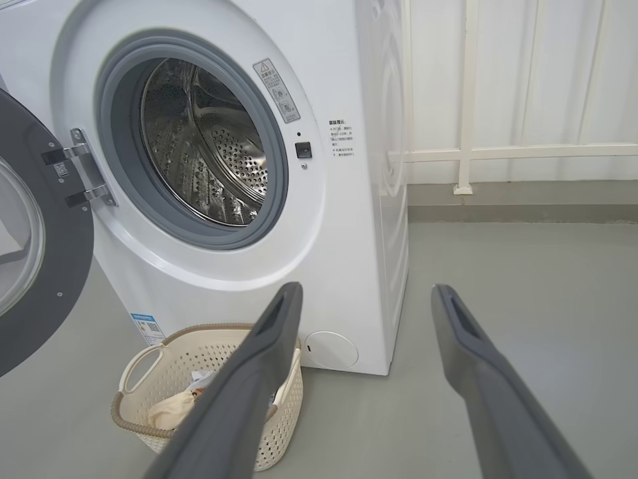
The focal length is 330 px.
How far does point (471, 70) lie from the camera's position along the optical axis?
979 millimetres

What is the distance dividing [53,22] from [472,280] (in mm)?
940

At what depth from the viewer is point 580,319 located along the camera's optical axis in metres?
0.65

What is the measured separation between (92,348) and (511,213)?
1298 millimetres

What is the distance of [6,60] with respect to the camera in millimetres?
520

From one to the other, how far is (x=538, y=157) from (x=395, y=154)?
2.441 ft

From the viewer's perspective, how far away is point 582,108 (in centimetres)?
94.6

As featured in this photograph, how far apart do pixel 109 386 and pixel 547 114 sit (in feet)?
4.64

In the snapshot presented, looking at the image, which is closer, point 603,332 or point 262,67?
point 262,67

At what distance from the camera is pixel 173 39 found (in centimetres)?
42.9

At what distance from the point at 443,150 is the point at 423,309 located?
2.031 ft

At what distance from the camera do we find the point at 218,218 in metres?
0.64

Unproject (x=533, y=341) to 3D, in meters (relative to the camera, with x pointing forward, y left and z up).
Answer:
(0.624, -0.433, -0.208)

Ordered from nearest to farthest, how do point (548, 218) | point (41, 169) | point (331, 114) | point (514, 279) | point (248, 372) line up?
point (248, 372), point (331, 114), point (41, 169), point (514, 279), point (548, 218)

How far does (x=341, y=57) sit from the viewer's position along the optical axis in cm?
36.2

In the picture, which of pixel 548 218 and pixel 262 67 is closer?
pixel 262 67

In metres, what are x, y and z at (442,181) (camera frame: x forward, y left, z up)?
(1.226, -0.475, 0.225)

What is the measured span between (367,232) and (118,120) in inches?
16.63

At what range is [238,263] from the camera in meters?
0.60

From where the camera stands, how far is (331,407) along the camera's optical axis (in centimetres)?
58.7

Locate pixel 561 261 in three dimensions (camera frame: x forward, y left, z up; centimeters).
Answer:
(84.1, -66.8, -6.0)

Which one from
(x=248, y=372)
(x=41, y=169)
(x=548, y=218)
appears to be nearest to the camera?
(x=248, y=372)

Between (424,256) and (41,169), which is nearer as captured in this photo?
(41,169)
